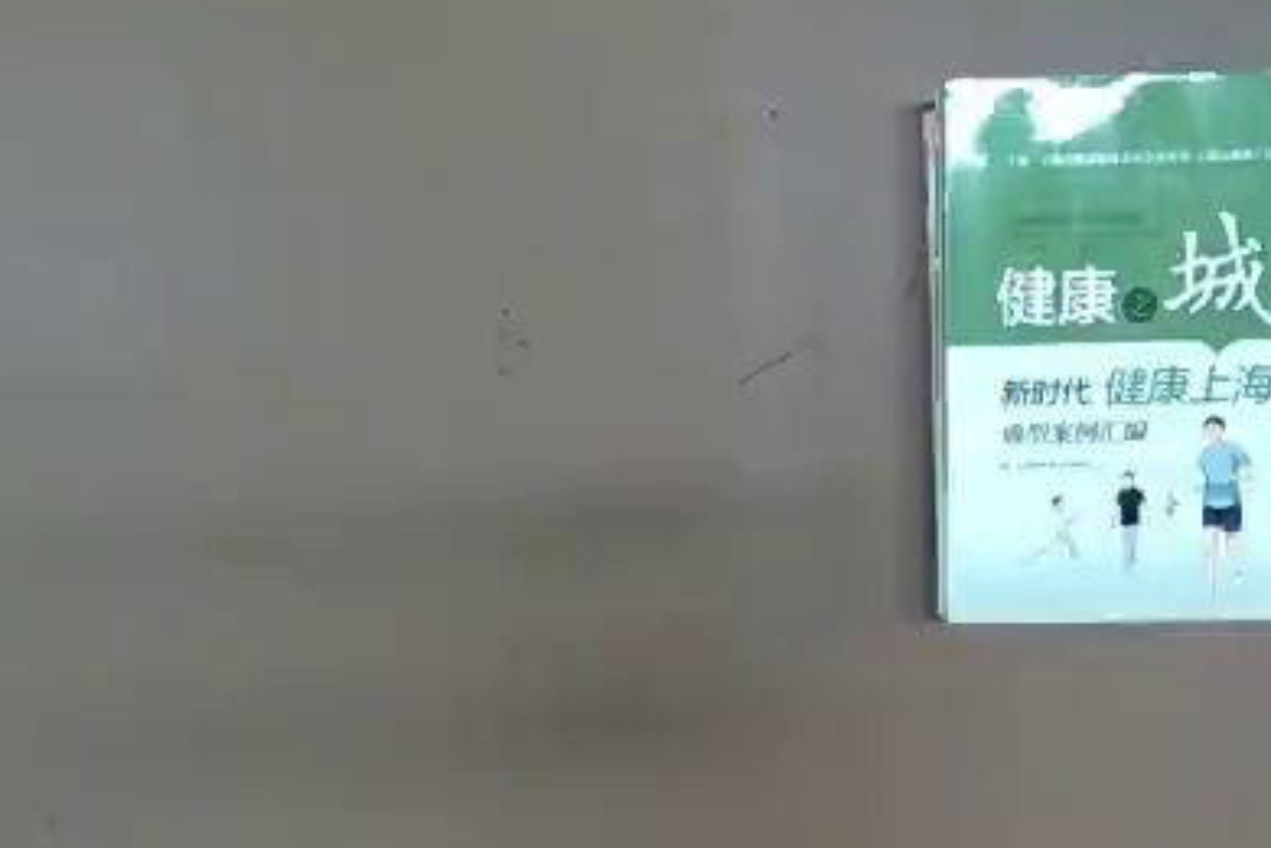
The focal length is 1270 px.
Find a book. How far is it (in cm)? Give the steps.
Pixel: (1132, 229)
Endpoints: (1135, 76), (1135, 621)
Apparent size = 621 − 76 = 545 px
Actual size ≈ 23.9 cm
Depth = focal length × actual size / apparent size = 1270 × 23.9 / 545 = 55.7 cm
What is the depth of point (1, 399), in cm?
61.7
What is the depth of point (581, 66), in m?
0.58
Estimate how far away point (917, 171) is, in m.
0.59
